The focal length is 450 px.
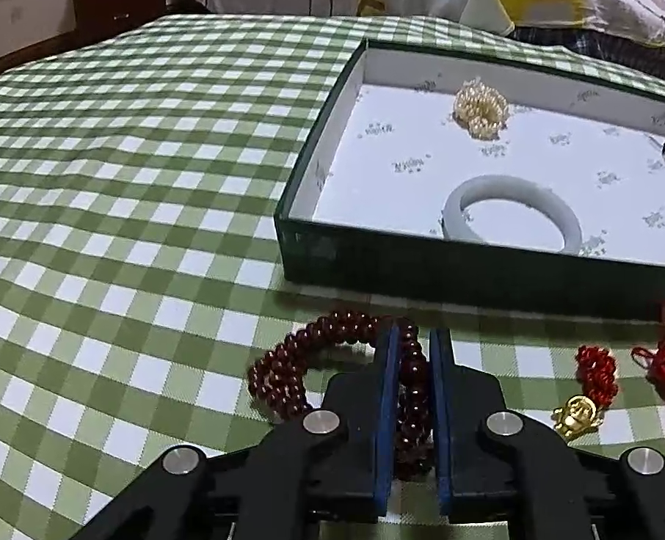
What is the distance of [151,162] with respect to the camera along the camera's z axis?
25.4 centimetres

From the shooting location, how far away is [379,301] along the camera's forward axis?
182 millimetres

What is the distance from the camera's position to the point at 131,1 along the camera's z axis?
1646 mm

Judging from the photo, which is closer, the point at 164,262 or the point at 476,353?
the point at 476,353

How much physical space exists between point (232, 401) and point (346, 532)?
0.059m

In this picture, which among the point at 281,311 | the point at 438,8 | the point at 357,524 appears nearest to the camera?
the point at 357,524

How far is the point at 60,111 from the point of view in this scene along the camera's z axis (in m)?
0.310

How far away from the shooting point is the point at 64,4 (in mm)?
1733

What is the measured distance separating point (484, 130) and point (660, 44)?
2.706 feet

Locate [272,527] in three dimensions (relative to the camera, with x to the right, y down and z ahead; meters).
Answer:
(-0.010, 0.036, 0.057)

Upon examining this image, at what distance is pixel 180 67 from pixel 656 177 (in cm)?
39.4

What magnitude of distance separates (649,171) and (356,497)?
0.984ft

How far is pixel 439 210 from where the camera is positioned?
0.722 feet

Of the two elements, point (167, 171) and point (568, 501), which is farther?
point (167, 171)

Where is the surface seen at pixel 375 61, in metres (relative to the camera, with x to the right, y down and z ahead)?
(0.028, -0.155, 0.311)

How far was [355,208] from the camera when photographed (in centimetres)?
22.0

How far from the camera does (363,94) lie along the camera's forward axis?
0.308 m
